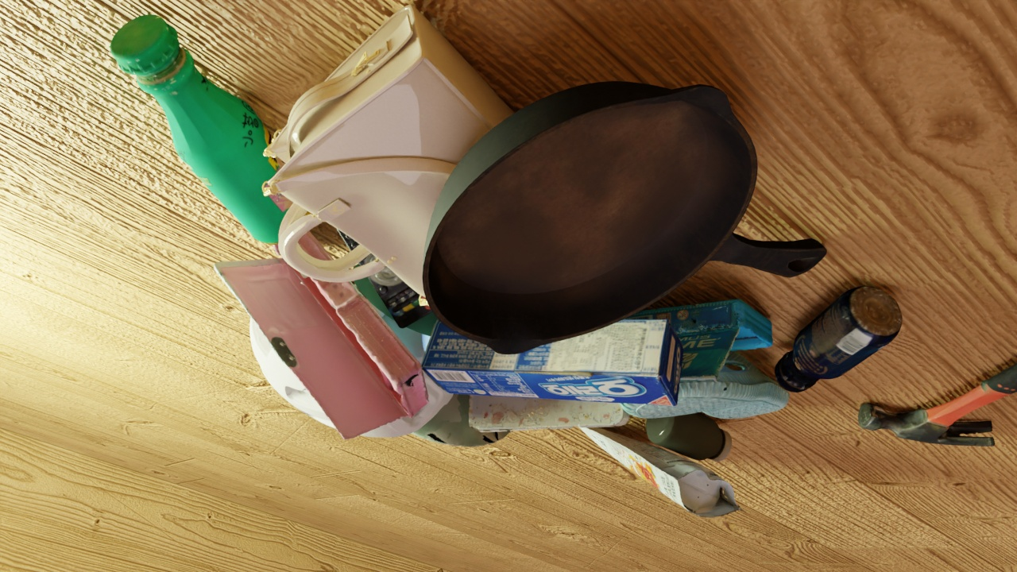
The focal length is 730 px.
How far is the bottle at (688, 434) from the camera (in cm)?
95.9
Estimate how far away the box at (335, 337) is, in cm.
68.6
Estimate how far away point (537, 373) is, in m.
0.606
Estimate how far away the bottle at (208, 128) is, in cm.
57.8
